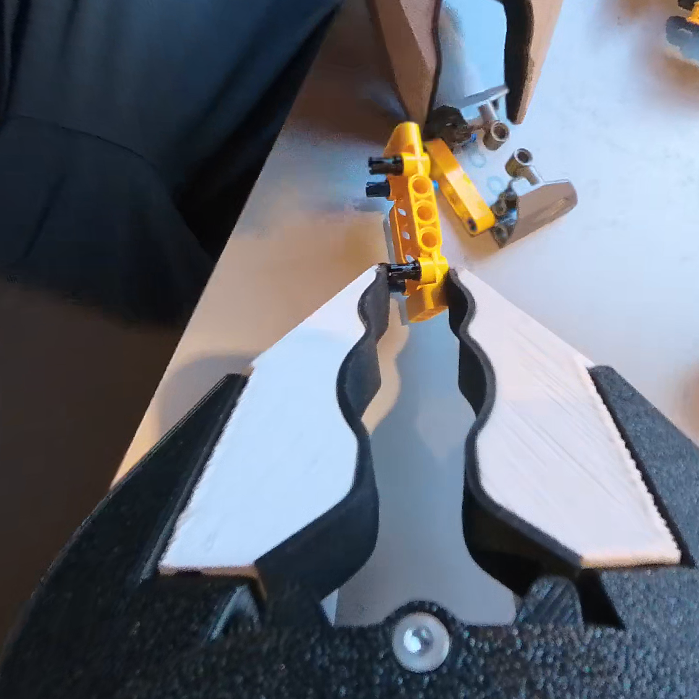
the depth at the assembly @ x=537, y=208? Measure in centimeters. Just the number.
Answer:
16.8
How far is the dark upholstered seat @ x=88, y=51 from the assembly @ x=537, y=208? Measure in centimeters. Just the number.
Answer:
26.5
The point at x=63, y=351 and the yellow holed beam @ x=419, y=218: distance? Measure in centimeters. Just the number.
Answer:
18.9
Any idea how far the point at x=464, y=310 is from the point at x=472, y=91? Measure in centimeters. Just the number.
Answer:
12.2
